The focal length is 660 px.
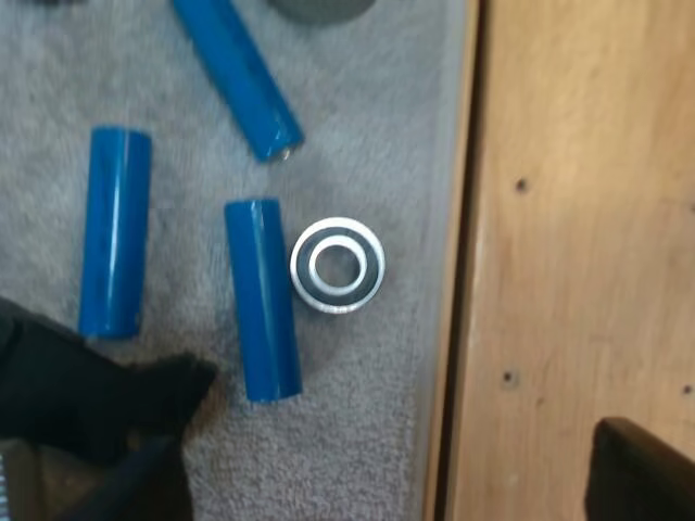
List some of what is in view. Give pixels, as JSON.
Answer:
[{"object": "bearing ring", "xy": [337, 265]}]

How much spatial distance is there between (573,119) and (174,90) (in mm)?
138

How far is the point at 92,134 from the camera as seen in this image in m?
0.199

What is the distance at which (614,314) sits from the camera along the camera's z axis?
23.7cm

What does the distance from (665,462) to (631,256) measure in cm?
17.3

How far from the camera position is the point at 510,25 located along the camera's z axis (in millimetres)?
234

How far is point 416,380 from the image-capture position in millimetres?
224

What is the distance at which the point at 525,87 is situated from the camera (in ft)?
0.769

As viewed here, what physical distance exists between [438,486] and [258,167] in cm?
12.3

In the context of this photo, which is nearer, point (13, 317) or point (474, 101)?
point (13, 317)

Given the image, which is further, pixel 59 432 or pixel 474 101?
pixel 474 101

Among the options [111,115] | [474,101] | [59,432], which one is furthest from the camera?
[474,101]

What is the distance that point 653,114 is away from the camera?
0.794ft

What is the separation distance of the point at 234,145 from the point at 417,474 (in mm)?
126

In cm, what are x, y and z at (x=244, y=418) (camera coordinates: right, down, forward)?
(-3.8, 4.7, 21.5)

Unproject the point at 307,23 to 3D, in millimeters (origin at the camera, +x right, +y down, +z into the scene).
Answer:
(-18, -84, 223)

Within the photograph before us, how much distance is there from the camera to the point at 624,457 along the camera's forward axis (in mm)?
85

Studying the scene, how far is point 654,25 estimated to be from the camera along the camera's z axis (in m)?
0.243
